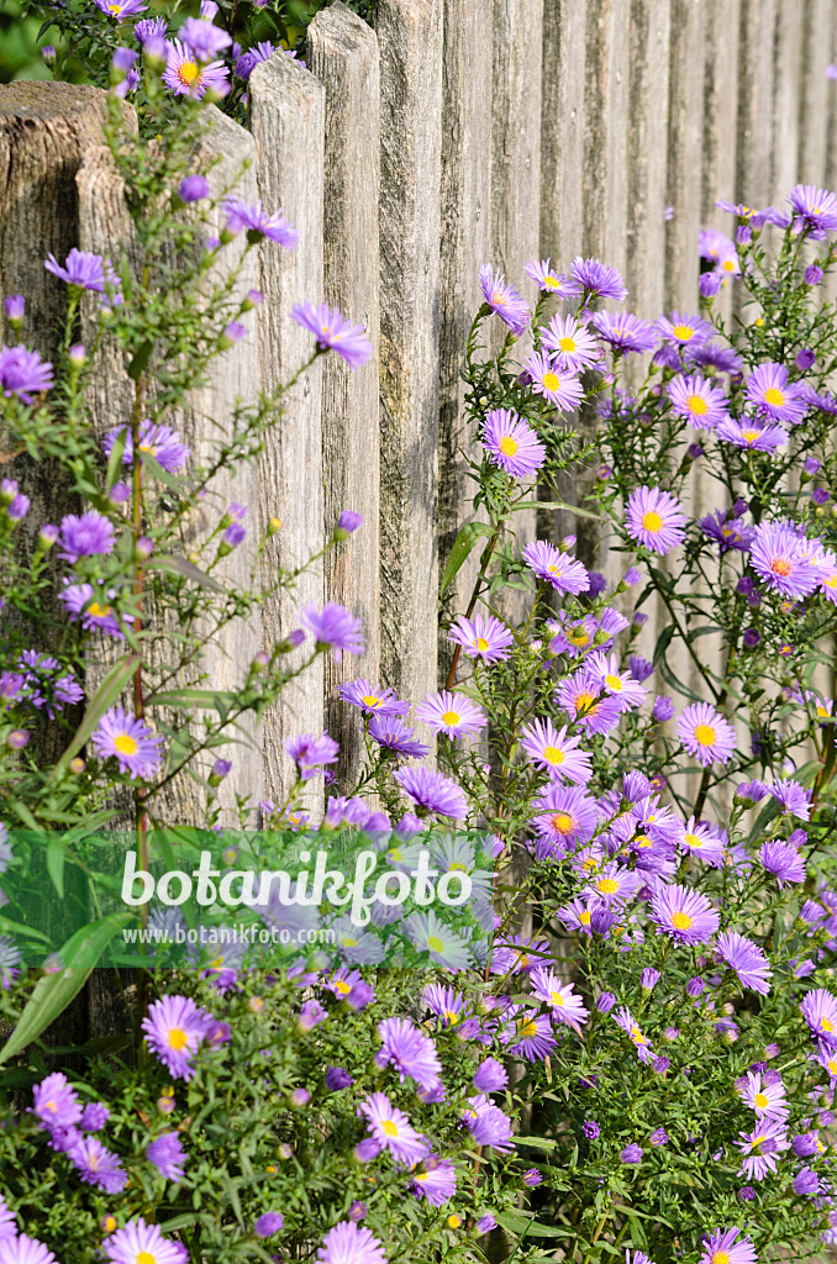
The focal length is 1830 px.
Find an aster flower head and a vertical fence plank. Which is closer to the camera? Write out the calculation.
Aster flower head: pixel (175, 1033), depth ≈ 84.3 cm
Vertical fence plank: pixel (278, 362), depth ≈ 102.3 cm
Comparison: 84.3 < 102.3
Answer: aster flower head
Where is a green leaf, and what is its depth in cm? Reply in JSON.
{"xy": [98, 707], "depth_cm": 86.2}
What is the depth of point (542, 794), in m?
1.104
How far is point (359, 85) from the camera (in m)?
1.068
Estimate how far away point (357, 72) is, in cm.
106.0
